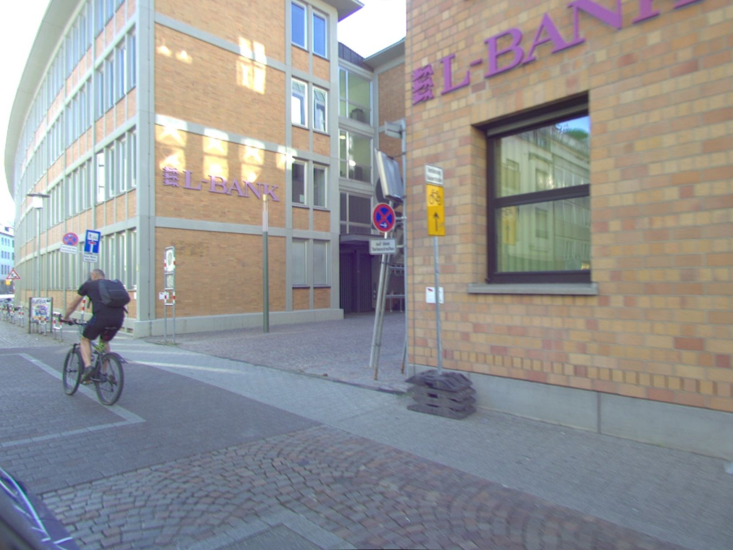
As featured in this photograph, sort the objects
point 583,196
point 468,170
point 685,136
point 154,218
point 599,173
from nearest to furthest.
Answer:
point 685,136 < point 599,173 < point 583,196 < point 468,170 < point 154,218

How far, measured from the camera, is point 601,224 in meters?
4.96

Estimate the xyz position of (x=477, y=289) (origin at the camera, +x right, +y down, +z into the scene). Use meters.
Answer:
(1.39, 0.18, 5.67)

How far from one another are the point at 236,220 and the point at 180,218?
2.02 m

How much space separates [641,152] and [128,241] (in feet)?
50.7

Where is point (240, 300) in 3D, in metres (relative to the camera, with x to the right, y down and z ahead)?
(-4.58, 0.91, 16.92)

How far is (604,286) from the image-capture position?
4626mm

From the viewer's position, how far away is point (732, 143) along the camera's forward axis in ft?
12.6

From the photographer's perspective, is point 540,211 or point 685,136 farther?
point 540,211

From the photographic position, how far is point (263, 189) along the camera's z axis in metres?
17.7

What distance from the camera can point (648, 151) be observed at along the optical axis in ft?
14.1

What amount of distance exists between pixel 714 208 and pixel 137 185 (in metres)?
15.0

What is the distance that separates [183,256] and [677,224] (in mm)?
14571

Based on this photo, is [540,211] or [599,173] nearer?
[599,173]

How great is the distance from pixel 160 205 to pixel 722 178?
15.0 m

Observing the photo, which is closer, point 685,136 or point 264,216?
point 685,136

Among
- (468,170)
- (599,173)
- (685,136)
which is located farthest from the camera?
(468,170)

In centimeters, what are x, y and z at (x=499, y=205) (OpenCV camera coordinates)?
(177, -90, 598)

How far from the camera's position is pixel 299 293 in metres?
18.7

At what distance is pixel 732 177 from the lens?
3824 mm

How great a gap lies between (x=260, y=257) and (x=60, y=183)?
12672 mm

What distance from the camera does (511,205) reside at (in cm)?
590

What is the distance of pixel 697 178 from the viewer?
13.3 ft
